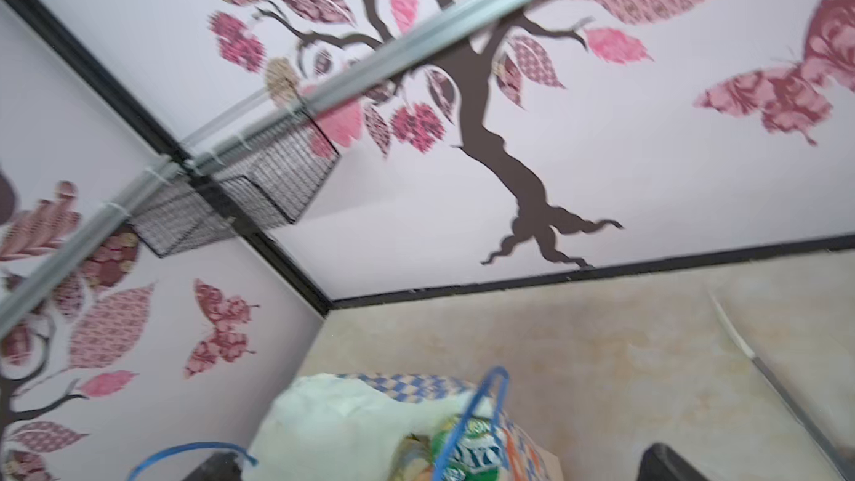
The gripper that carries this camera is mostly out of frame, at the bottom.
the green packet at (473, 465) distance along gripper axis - 8.0 in
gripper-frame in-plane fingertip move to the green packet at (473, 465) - 1.2 in to the right, then 10.8 in down
